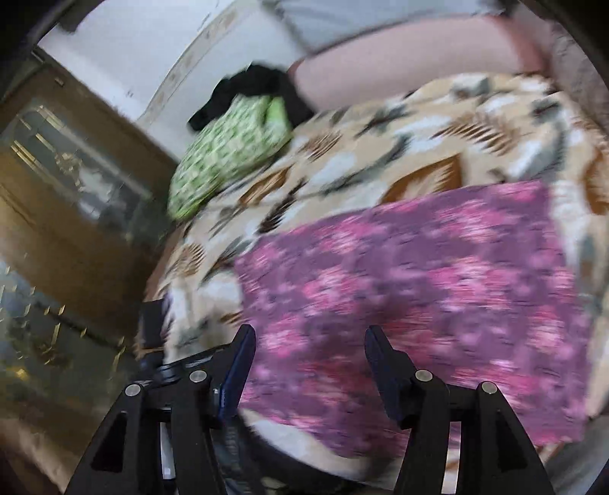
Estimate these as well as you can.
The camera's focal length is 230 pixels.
Depth of point (x=382, y=253) from the viewer? -> ~23.6 centimeters
Could you tell me how far apart point (x=333, y=91) and point (x=191, y=101) really are? -> ~79.0 centimeters
What's the camera's distance to point (x=347, y=369)? -> ~21.5 centimeters
Depth reading at point (x=191, y=101)? -> ~81.5 centimeters
what's the real distance point (x=382, y=253) to point (x=437, y=347) -> ~11.1 centimeters
How much distance separates the camera from point (x=334, y=141)? -> ~49.6 centimeters
Estimate the camera's range to point (x=293, y=275). -> ~30.9 centimeters
From where the camera stands, is point (x=437, y=347) or point (x=333, y=91) closer? -> point (x=437, y=347)
